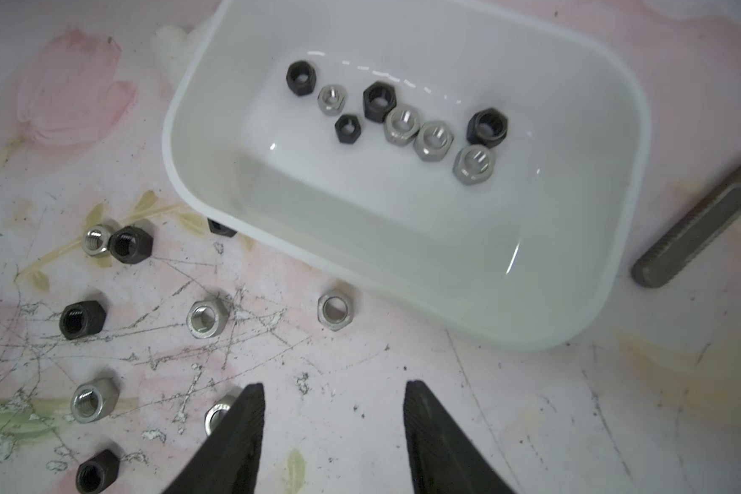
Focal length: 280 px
If you crop this photo from the bottom edge upward, is the silver nut at [95, 398] the last of the two to be cut away, compared with the matte black hexagonal nut at [80, 318]?
(A) no
(B) yes
Answer: A
Suppose the picture is shown in a mirror. Does the silver nut at [95, 398] then appear on the left?
(A) no
(B) yes
Answer: A
If the matte black hexagonal nut at [80, 318] were slid straight up to the top edge of the photo, would it still be in the left half?
(A) yes
(B) no
Answer: A
